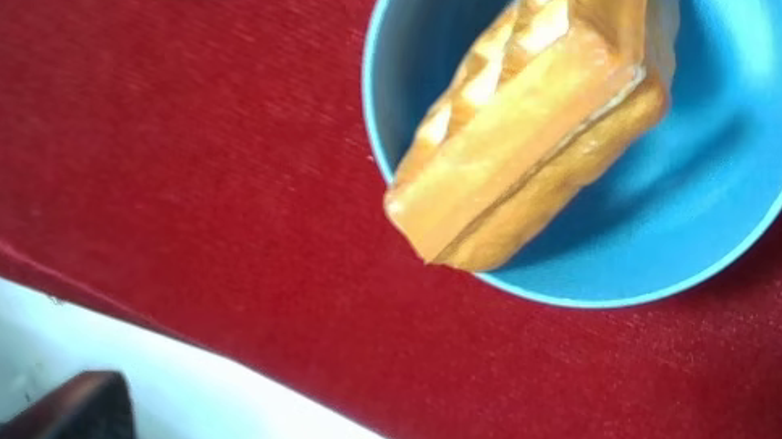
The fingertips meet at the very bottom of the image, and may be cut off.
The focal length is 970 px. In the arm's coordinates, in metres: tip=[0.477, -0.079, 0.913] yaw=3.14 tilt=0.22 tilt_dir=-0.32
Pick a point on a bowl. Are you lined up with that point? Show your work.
Bowl: pixel (695, 191)
Where the gripper would land: (593, 169)
Error right in the picture ≈ 0.024 m
Error up in the picture ≈ -0.024 m
Picture right, in the arm's axes = (cos(yaw), sin(yaw)) = (cos(3.14), sin(3.14)) = (-1.000, 0.002)
Picture up, in the arm's axes = (-sin(yaw), cos(yaw)) = (-0.002, -1.000)
Move = error right × picture right + error up × picture up = 0.024 × (-1.000, 0.002) + (-0.024) × (-0.002, -1.000) = (-0.024, 0.024) m
New position = tip + move = (0.477, -0.079) + (-0.024, 0.024) = (0.453, -0.055) m
Distance to move = √((-0.024)² + 0.024²) = 0.034 m
Lined up (within 0.02 m)? 0.034 ≥ 0.02, so no
